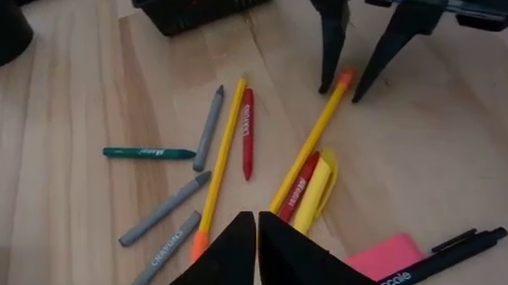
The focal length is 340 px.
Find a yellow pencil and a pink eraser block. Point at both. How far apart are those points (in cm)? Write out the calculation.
Yellow pencil: at (201, 237), depth ≈ 24.0 cm
Pink eraser block: at (386, 258), depth ≈ 20.9 cm
Difference across the image ≈ 11.8 cm
Depth difference = 24.0 - 20.9 = 3.1 cm
Distance = sqrt(difference across the image^2 + depth difference^2) = sqrt(11.8^2 + 3.1^2) = 12.2 cm
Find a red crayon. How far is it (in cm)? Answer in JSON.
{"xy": [298, 189], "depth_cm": 24.3}
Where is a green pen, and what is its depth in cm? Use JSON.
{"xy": [162, 153], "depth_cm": 28.6}
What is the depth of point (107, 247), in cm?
26.1
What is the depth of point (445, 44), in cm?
28.5
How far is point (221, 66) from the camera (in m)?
0.329
